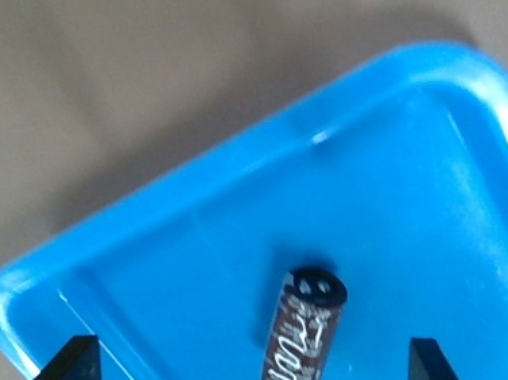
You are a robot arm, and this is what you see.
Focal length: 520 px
If the camera wanted to lean toward the blue tray at (458, 190), which way would it lean, right or left? Return JSON.
=> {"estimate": "right"}
If a hook dragged the blue tray at (458, 190) horizontally until it lined up with the picture's centre, would it move left or right? Return JSON.
=> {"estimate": "left"}
